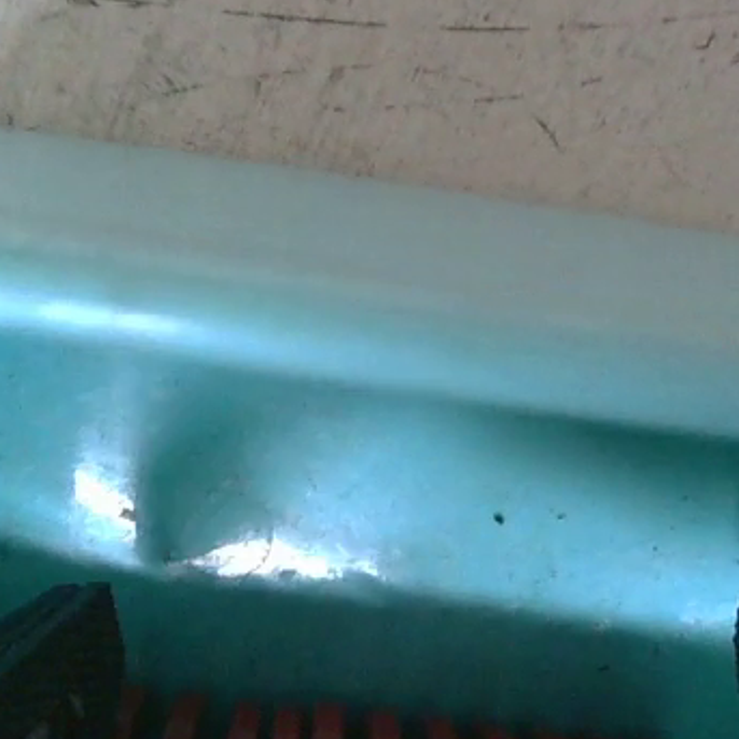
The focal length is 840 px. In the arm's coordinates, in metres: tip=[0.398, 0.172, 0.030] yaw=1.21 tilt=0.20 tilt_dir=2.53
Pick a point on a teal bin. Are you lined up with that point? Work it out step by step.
Teal bin: at (419, 451)
Going straight down, the gripper lands at: (409, 554)
Offset right in the picture ≈ 0.001 m
Offset up in the picture ≈ 0.015 m
Picture right, in the arm's axes = (cos(yaw), sin(yaw)) = (cos(1.21), sin(1.21)) = (0.353, 0.936)
Picture up, in the arm's axes = (-sin(yaw), cos(yaw)) = (-0.936, 0.353)
Move = offset right × picture right + offset up × picture up = 0.001 × (0.353, 0.936) + 0.015 × (-0.936, 0.353) = (-0.014, 0.006) m
Goal = tip + move = (0.398, 0.172) + (-0.014, 0.006) = (0.384, 0.178) m
Length of the move = √((-0.014)² + 0.006²) = 0.015 m
Lined up (within 0.02 m)? 0.015 < 0.02, so yes
